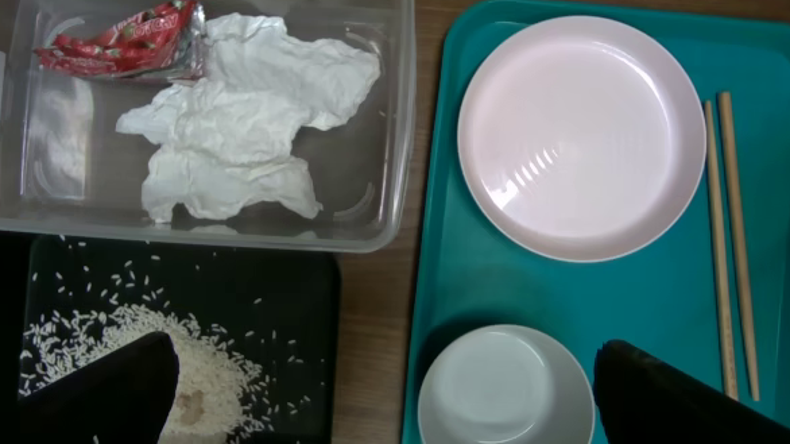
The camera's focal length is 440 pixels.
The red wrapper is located 318 mm from the end effector's fingertips.
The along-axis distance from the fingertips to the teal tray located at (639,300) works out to 206 mm.
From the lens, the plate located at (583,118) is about 347 mm away.
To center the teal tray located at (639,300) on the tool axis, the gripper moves 200 mm to the right and 150 mm down.
